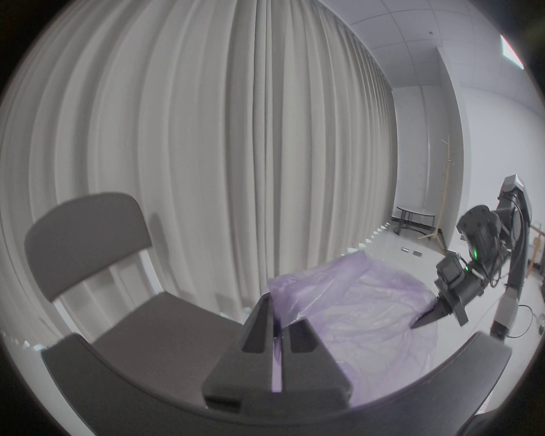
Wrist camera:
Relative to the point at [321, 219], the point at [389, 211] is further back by 135.0 cm.
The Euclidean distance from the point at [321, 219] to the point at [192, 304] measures 85.8 cm.
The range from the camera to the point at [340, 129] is 96.4 cm.
